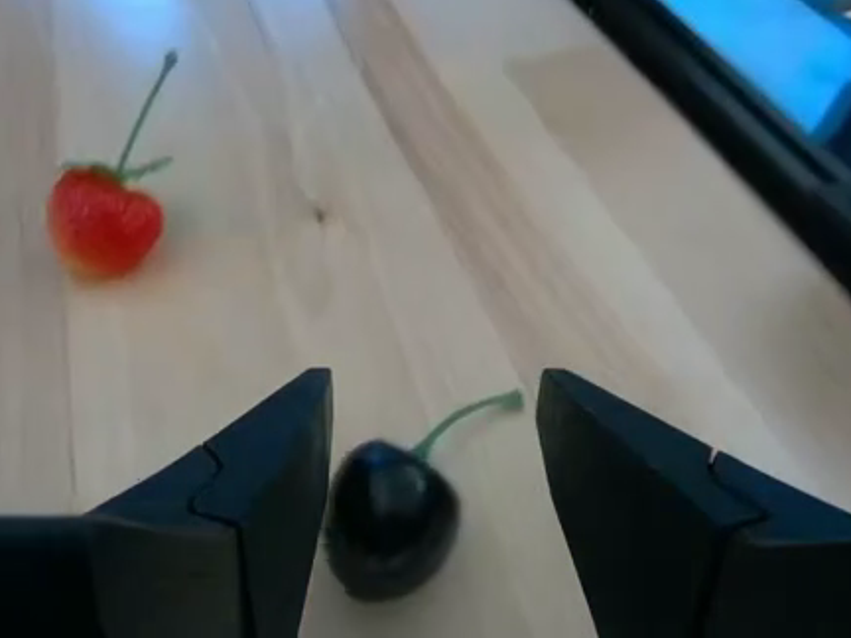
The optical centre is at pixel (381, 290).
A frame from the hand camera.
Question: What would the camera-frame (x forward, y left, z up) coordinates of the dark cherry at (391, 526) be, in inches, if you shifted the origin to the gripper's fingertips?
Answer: (-0.2, 0.3, -0.8)

